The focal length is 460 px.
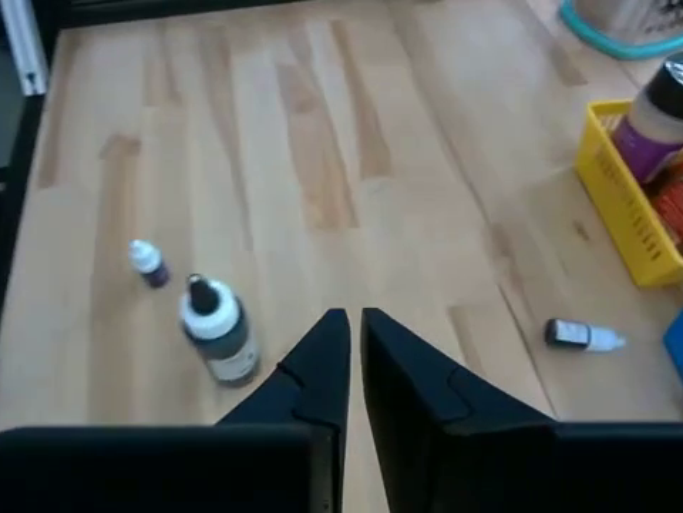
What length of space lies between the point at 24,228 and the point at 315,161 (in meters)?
0.245

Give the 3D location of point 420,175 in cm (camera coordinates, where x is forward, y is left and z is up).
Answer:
(40.1, -6.7, 6.9)

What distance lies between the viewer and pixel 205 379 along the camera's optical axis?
30.3cm

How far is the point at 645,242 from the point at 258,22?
0.439 m

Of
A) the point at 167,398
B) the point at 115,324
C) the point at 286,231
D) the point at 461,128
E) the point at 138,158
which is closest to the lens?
the point at 167,398

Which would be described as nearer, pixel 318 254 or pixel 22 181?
pixel 318 254

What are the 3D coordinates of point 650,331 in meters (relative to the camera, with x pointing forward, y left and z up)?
(0.331, -0.216, -0.052)

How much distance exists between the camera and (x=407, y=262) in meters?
0.355

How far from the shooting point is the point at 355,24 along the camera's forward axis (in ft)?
1.690

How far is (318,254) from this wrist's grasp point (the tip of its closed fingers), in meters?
0.249

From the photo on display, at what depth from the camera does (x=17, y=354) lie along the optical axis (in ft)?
1.004

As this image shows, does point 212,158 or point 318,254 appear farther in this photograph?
point 212,158

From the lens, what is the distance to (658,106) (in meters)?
0.316

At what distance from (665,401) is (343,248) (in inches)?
9.30

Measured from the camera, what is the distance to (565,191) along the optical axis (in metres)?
0.395

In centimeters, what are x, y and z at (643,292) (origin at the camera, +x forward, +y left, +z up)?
(34.7, -22.1, -2.7)

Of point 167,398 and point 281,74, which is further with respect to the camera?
point 281,74

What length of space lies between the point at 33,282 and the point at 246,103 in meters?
0.244

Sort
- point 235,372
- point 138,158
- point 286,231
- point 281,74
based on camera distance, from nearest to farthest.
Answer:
point 235,372 < point 286,231 < point 138,158 < point 281,74

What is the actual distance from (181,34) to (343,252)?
0.333 m

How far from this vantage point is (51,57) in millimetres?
475

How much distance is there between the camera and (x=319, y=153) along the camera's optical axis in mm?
411

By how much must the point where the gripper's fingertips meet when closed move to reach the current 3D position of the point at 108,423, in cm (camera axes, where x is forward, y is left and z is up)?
(17.6, 15.3, -8.8)

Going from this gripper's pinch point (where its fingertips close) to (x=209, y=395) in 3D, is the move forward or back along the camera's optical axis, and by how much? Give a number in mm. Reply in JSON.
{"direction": "forward", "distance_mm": 187}

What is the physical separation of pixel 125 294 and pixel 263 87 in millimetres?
245

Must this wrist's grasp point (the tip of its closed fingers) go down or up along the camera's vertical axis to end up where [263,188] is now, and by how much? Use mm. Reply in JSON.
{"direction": "up", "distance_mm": 75}

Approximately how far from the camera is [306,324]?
1.069 ft
